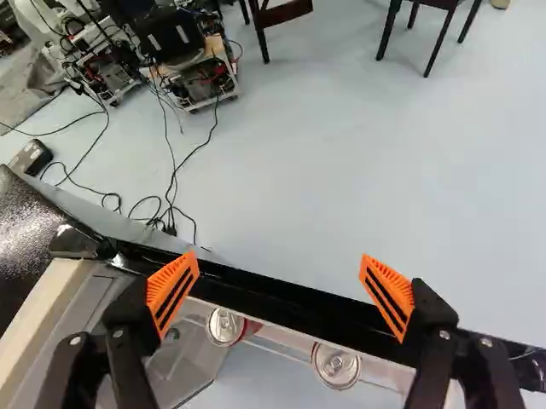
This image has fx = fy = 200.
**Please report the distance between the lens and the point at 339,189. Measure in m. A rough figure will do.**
1.1m.

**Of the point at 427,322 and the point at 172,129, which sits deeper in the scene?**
The point at 172,129.

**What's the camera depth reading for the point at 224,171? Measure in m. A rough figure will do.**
1.3m.

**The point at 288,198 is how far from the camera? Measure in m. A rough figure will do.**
1.1m.

